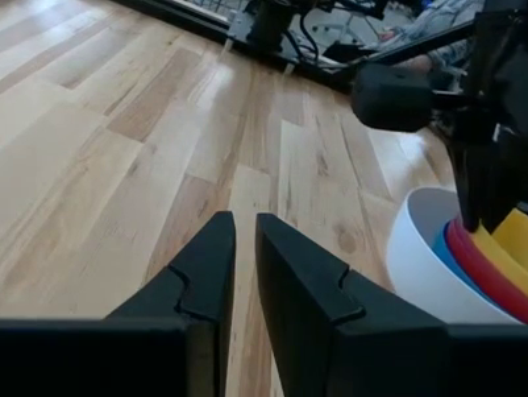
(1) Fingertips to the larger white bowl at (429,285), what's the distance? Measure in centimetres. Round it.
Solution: 24
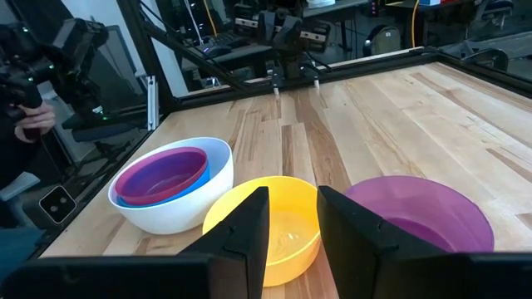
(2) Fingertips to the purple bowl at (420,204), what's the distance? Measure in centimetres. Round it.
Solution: 21
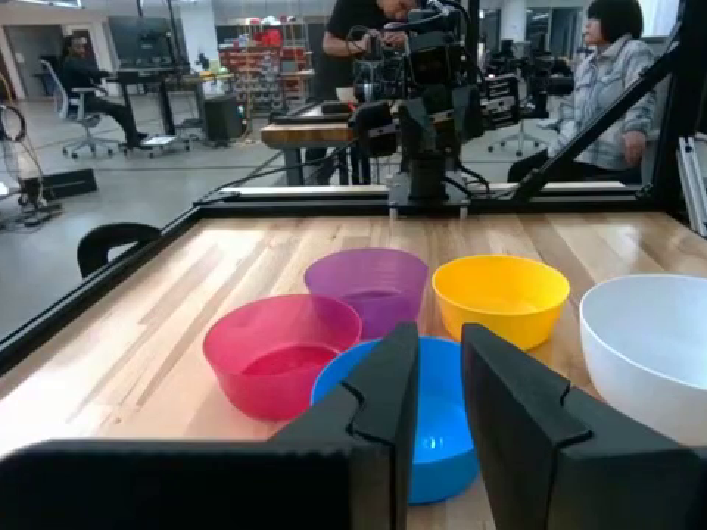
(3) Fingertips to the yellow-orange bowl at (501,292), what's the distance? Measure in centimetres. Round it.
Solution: 40
